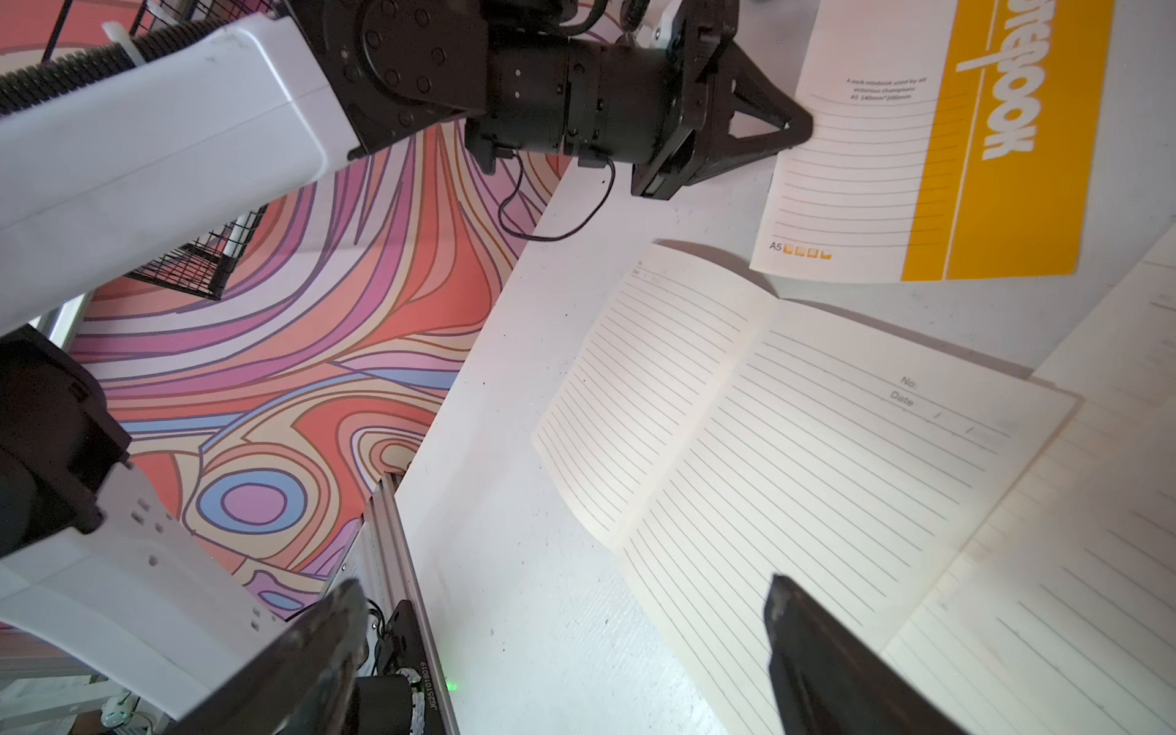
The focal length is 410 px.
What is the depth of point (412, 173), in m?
0.519
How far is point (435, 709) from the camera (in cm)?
37.0
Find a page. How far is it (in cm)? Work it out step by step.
Position in the image: (675, 327)
Edge pixels: (566, 501), (714, 265)
Apparent span = sqrt((714 - 566)^2 + (501 - 265)^2) = 279 px
Real span: about 21.7 cm
Depth = focal length * real span / apparent span = 410 * 21.7 / 279 = 31.9 cm
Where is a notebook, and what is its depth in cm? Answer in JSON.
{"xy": [933, 185], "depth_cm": 23.0}
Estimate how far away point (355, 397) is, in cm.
57.2
